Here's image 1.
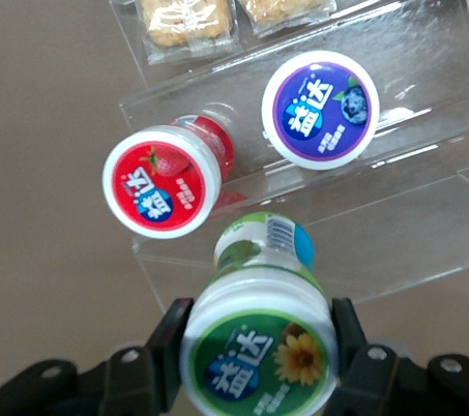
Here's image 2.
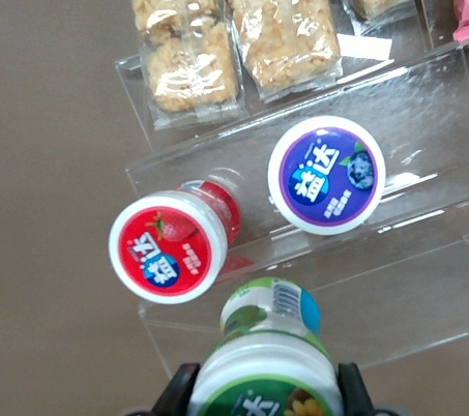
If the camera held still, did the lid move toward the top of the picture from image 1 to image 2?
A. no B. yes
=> A.
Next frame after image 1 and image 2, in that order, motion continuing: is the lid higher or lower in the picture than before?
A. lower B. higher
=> A.
